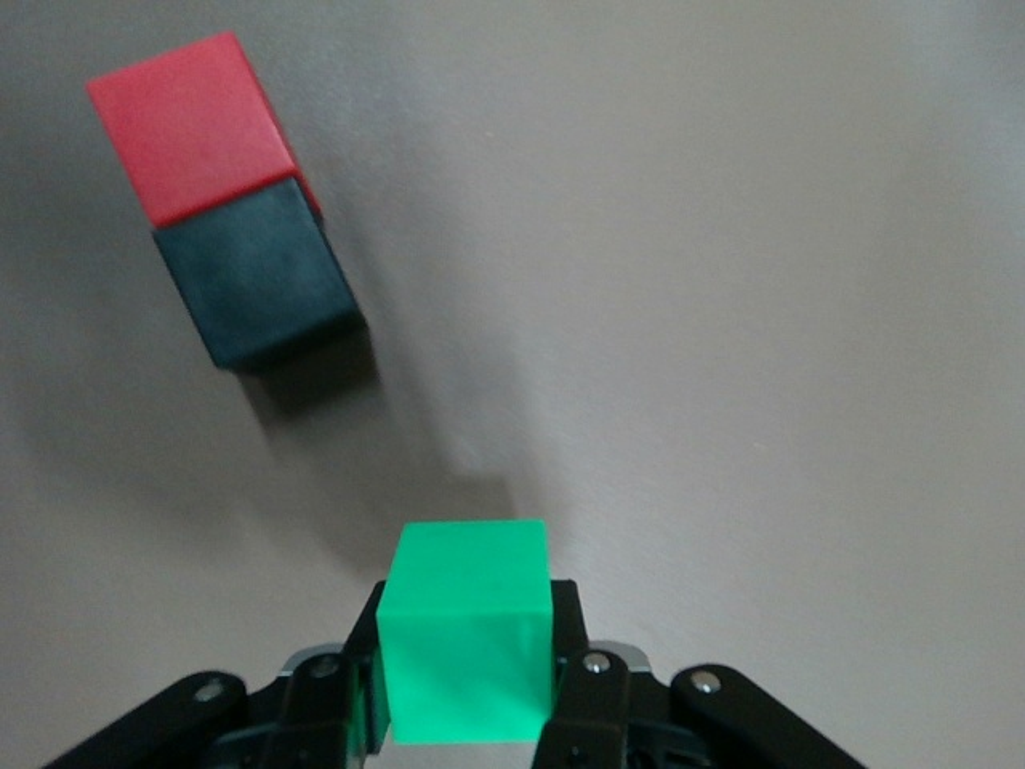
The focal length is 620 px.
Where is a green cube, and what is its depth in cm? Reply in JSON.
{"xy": [465, 612], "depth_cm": 12.3}
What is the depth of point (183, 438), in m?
0.17
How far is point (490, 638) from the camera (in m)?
0.12
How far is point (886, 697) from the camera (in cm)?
20.9
